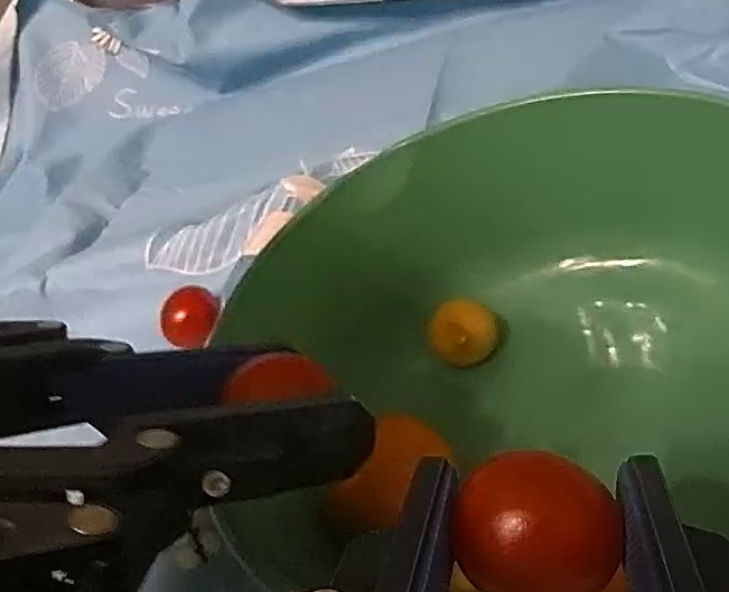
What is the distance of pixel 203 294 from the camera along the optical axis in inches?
13.30

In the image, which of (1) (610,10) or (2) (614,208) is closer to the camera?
(2) (614,208)

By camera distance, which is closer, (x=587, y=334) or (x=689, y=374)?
(x=689, y=374)

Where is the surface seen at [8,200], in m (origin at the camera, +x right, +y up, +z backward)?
(-0.353, 0.089, -0.605)

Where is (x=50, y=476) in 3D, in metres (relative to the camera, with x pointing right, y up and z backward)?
(-0.050, -0.027, -0.097)

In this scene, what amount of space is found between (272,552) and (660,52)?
1.156 ft

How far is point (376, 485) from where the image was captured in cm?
19.4

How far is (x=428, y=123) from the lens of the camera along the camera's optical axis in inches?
16.06

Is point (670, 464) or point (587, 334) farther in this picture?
point (587, 334)

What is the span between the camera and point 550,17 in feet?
1.580

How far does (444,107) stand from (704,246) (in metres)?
0.228

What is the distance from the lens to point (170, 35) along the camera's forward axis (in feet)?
1.865

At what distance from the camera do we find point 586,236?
0.851 feet

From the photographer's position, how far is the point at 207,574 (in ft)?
0.679

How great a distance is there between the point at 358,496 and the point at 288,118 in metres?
0.372

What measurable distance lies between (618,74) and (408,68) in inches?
7.13

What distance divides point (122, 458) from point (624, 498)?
0.268ft

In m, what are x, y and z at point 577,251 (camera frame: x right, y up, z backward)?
(0.084, 0.018, -0.263)

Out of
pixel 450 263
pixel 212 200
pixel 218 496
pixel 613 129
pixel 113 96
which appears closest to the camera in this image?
pixel 218 496

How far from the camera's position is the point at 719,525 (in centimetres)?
17.7

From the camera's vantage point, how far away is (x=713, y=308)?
0.740 ft

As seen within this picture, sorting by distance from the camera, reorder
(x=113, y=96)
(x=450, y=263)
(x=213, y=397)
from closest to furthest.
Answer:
(x=213, y=397)
(x=450, y=263)
(x=113, y=96)

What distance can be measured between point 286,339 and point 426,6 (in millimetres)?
407
